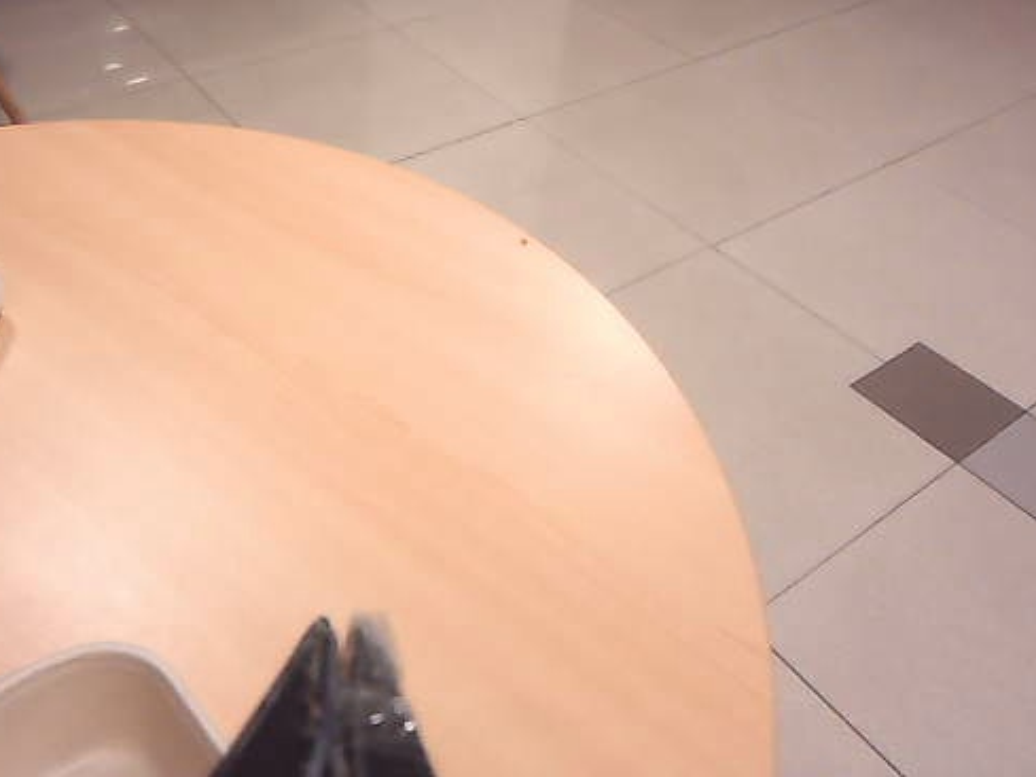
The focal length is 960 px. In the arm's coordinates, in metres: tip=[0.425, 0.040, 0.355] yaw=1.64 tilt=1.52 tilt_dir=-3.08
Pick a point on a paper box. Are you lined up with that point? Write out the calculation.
Paper box: at (54, 716)
Where the gripper would land if lowered straight down: below the image
Gap right in the image ≈ -0.155 m
Gap up in the image ≈ 0.163 m
Image right, in the arm's axes = (cos(yaw), sin(yaw)) = (cos(1.64), sin(1.64)) = (-0.069, 0.998)
Image up, in the arm's axes = (-sin(yaw), cos(yaw)) = (-0.998, -0.069)
Move = gap right × image right + gap up × image up = -0.155 × (-0.069, 0.998) + 0.163 × (-0.998, -0.069) = (-0.152, -0.166) m
New position = tip + move = (0.425, 0.040) + (-0.152, -0.166) = (0.273, -0.126) m
Length of the move = √((-0.152)² + (-0.166)²) = 0.225 m
Lined up (within 0.02 m)? 0.225 ≥ 0.02, so no
